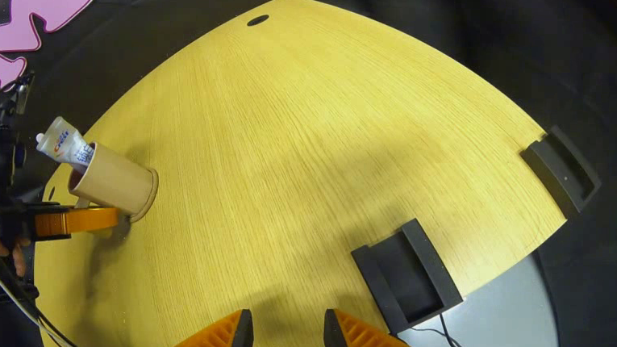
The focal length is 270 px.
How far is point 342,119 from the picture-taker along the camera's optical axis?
0.253 metres

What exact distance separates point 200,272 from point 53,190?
0.765 m

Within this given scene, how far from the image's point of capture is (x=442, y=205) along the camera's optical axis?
7.07 inches

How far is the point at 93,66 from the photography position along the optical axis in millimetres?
443

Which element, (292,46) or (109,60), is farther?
(109,60)

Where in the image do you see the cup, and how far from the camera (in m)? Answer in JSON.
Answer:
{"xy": [112, 183], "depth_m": 0.246}

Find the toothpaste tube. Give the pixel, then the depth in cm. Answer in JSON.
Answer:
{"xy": [64, 143], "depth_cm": 19.2}

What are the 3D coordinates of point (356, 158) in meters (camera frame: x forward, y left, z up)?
(0.225, -0.043, 0.015)

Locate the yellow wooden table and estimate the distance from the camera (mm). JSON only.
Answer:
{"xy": [306, 147], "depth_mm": 251}

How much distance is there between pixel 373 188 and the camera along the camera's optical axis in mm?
206

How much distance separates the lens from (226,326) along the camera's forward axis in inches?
4.22

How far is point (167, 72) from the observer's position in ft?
1.673

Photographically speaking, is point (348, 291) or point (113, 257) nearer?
point (348, 291)

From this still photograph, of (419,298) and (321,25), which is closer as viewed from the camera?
(419,298)

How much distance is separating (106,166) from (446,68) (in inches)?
16.27

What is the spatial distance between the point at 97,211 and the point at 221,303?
197 millimetres

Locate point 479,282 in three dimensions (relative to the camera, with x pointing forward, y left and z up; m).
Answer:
(0.141, -0.127, -0.082)

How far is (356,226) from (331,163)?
0.228ft

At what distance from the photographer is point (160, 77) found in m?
0.512

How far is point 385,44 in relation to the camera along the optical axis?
29.5 centimetres
